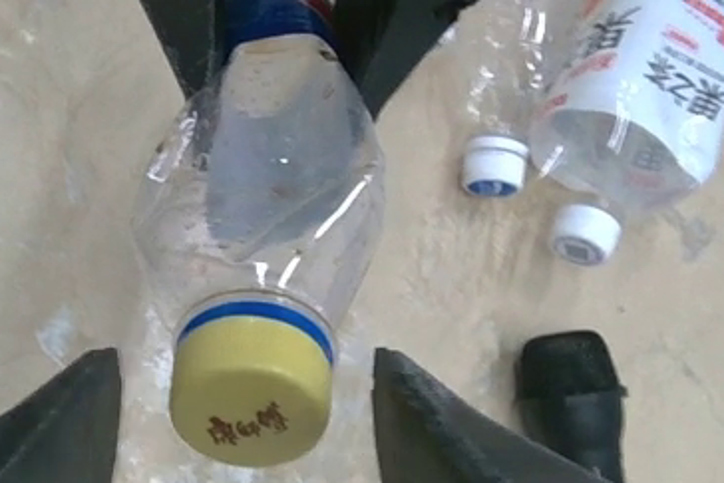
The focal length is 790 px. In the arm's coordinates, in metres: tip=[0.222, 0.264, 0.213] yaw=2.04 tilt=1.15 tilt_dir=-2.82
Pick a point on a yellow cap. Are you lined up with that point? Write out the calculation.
Yellow cap: at (251, 376)
Going straight down, the gripper lands at: (245, 368)
Error right in the picture ~ -0.004 m
Error up in the picture ~ -0.003 m
Picture right, in the arm's axes = (cos(yaw), sin(yaw)) = (cos(2.04), sin(2.04)) = (-0.452, 0.892)
Picture up, in the arm's axes = (-sin(yaw), cos(yaw)) = (-0.892, -0.452)
Move = error right * picture right + error up * picture up = -0.004 * (-0.452, 0.892) + (-0.003) * (-0.892, -0.452) = (0.004, -0.002) m
Goal = tip + move = (0.222, 0.264) + (0.004, -0.002) = (0.226, 0.262) m
Distance to move = sqrt(0.004**2 + (-0.002)**2) = 0.004 m
Lined up (within 0.02 m)? 0.004 < 0.02, so yes
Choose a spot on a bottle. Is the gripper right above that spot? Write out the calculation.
Bottle: at (261, 197)
Going straight down, the gripper lands at: (245, 368)
Error right in the picture ~ 0.004 m
Error up in the picture ~ 0.036 m
Picture right, in the arm's axes = (cos(yaw), sin(yaw)) = (cos(2.04), sin(2.04)) = (-0.452, 0.892)
Picture up, in the arm's axes = (-sin(yaw), cos(yaw)) = (-0.892, -0.452)
Move = error right * picture right + error up * picture up = 0.004 * (-0.452, 0.892) + 0.036 * (-0.892, -0.452) = (-0.034, -0.013) m
Goal = tip + move = (0.222, 0.264) + (-0.034, -0.013) = (0.188, 0.251) m
Distance to move = sqrt((-0.034)**2 + (-0.013)**2) = 0.036 m
Lined up (within 0.02 m)? 0.036 >= 0.02, so no
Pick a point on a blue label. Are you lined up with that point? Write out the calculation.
Blue label: at (261, 4)
Going straight down, the gripper lands at: (245, 368)
Error right in the picture ~ 0.012 m
Error up in the picture ~ 0.096 m
Picture right, in the arm's axes = (cos(yaw), sin(yaw)) = (cos(2.04), sin(2.04)) = (-0.452, 0.892)
Picture up, in the arm's axes = (-sin(yaw), cos(yaw)) = (-0.892, -0.452)
Move = error right * picture right + error up * picture up = 0.012 * (-0.452, 0.892) + 0.096 * (-0.892, -0.452) = (-0.091, -0.033) m
Goal = tip + move = (0.222, 0.264) + (-0.091, -0.033) = (0.131, 0.231) m
Distance to move = sqrt((-0.091)**2 + (-0.033)**2) = 0.097 m
Lined up (within 0.02 m)? 0.097 >= 0.02, so no
